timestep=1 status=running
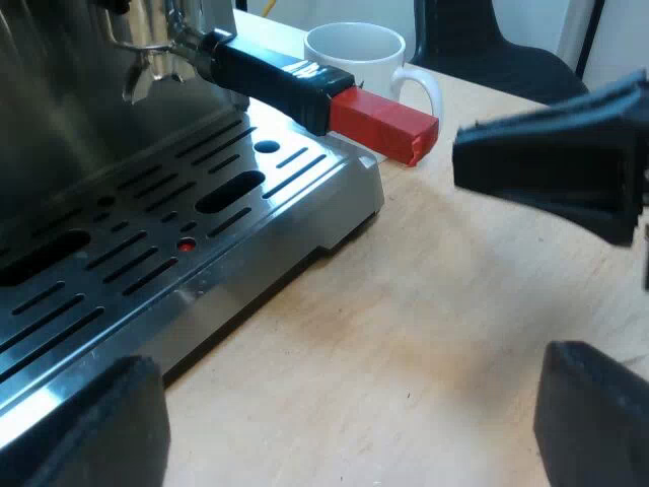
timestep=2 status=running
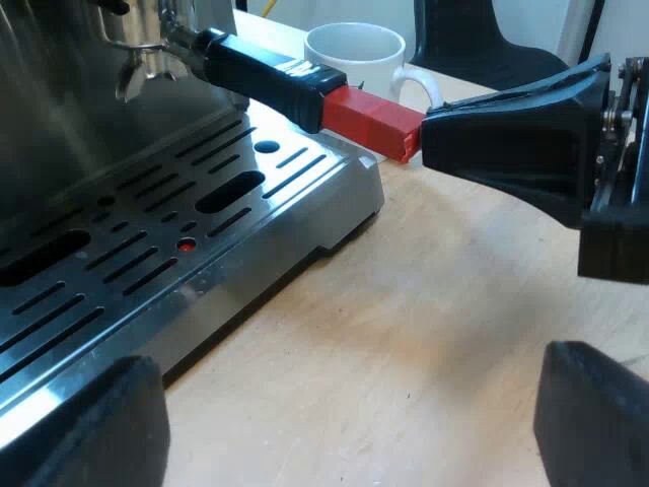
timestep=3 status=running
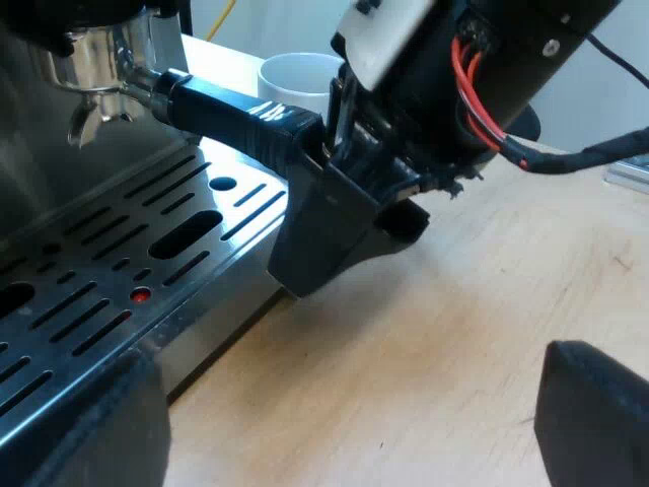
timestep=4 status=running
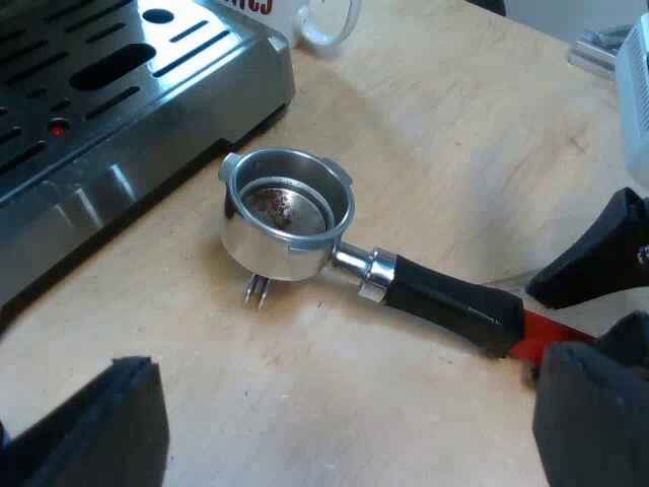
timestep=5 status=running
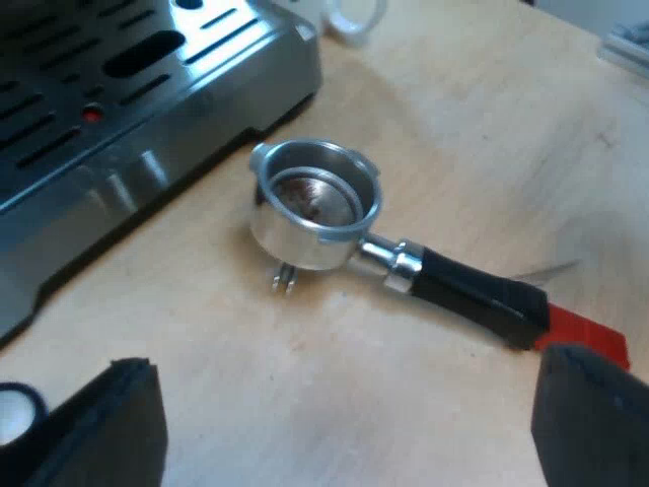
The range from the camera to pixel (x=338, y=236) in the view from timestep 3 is 263 millimetres.
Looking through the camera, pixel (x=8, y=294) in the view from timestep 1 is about 316 millimetres away.
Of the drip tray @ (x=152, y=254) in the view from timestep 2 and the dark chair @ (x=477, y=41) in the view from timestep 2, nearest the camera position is the drip tray.
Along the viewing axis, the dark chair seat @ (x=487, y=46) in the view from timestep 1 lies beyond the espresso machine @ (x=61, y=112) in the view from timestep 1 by 687 millimetres.
